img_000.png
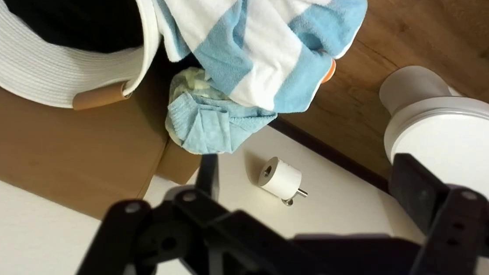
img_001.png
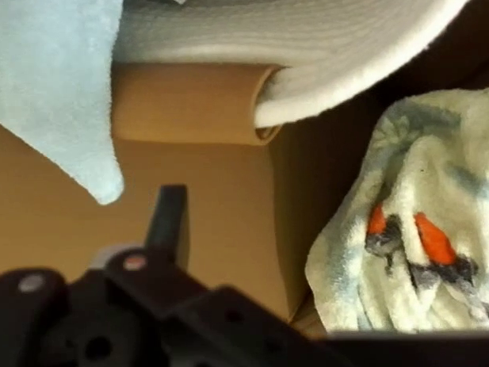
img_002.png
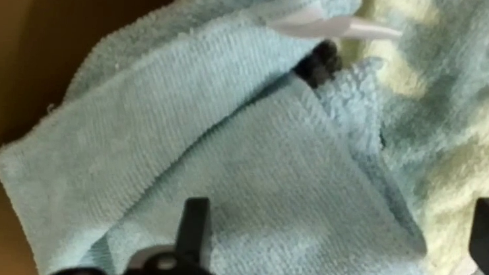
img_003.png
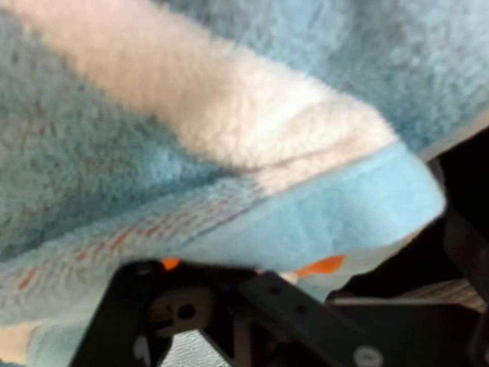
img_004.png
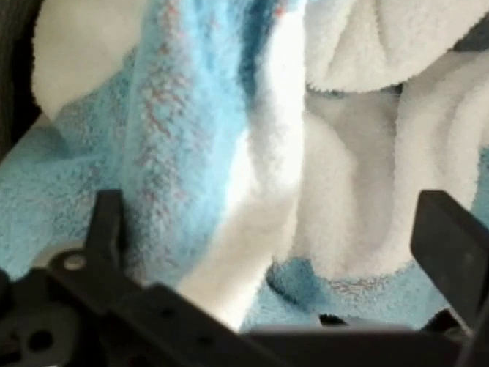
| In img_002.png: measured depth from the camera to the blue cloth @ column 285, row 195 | 0.159m |
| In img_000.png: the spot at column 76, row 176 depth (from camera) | 0.668m |
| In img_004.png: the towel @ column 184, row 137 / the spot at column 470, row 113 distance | 0.149m |
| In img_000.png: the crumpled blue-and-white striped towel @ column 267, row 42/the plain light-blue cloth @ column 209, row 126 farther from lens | the plain light-blue cloth |
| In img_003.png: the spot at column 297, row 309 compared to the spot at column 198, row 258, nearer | the spot at column 297, row 309 |
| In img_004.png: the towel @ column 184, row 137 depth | 0.143m |
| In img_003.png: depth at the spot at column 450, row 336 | 0.081m |
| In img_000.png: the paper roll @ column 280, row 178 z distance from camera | 1.072m |
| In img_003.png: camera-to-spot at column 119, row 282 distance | 0.105m |
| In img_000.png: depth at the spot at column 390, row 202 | 1.614m |
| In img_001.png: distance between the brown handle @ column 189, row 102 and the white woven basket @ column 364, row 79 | 0.071m |
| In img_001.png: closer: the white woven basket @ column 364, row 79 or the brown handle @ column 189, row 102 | the white woven basket |
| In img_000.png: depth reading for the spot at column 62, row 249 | 0.681m |
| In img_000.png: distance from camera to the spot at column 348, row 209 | 1.360m |
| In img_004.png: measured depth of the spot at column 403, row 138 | 0.249m |
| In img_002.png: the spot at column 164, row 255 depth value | 0.116m |
